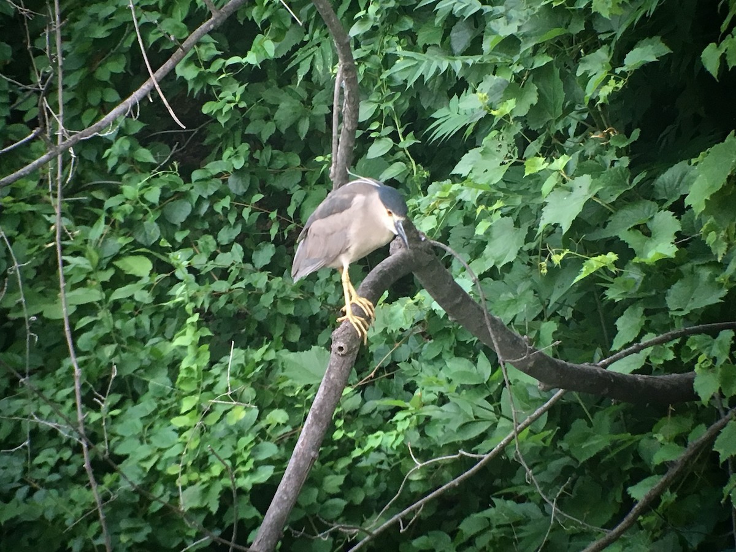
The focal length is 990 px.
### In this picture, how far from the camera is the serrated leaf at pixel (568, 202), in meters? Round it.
The serrated leaf at pixel (568, 202) is at a depth of 2.48 meters.

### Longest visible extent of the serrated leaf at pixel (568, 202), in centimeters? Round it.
The true length of the serrated leaf at pixel (568, 202), not its pixel size, is 18 centimeters.

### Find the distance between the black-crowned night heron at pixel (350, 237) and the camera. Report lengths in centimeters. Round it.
The black-crowned night heron at pixel (350, 237) is at a depth of 258 centimeters.

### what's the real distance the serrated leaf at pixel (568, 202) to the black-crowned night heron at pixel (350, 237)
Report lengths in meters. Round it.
The segment joining the serrated leaf at pixel (568, 202) and the black-crowned night heron at pixel (350, 237) has a length of 0.56 meters.

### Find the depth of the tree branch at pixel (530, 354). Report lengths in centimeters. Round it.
Relative to the camera, the tree branch at pixel (530, 354) sits at a depth of 230 centimeters.

